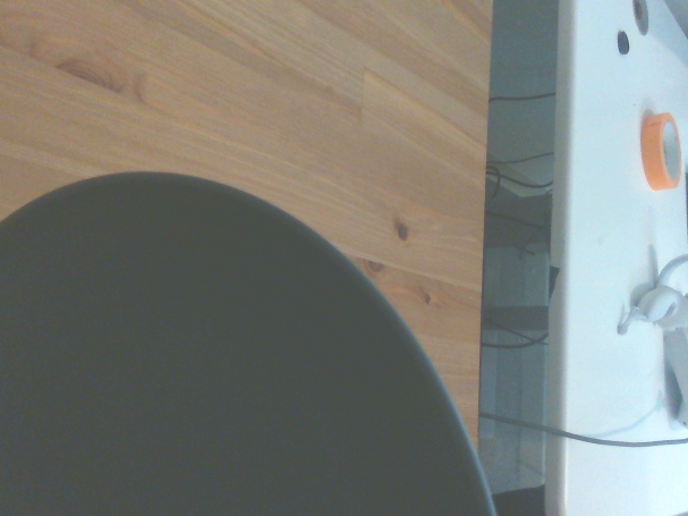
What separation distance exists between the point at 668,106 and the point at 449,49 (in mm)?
602

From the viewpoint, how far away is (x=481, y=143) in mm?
617

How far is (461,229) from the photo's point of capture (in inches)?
22.76

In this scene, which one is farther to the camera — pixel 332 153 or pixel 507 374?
pixel 507 374

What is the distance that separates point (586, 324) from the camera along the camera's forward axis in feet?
2.51

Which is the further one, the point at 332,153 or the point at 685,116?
the point at 685,116

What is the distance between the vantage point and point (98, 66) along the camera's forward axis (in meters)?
0.33

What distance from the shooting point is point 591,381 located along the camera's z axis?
76.4 cm

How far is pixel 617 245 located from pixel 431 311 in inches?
16.47

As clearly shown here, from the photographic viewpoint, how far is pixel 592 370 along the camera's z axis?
2.514ft

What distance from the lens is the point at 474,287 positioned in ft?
1.92

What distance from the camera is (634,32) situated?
94.1 centimetres

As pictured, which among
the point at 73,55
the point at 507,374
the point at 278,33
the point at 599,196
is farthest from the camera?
the point at 507,374

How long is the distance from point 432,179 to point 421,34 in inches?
4.59

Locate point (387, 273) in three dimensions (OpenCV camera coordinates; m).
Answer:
(0.031, 0.011, 0.492)

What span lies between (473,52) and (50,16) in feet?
1.31

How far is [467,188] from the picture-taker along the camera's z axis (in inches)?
23.25

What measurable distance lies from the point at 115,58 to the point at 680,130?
37.80 inches

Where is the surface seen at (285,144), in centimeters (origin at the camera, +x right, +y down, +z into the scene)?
(-3.6, -7.0, 42.2)

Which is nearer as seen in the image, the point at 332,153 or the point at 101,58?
the point at 101,58

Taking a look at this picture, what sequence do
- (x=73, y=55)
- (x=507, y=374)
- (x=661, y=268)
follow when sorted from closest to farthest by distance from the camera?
(x=73, y=55) < (x=661, y=268) < (x=507, y=374)

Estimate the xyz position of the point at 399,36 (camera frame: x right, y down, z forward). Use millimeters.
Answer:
(42, -169, 528)

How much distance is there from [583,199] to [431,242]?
0.32 metres
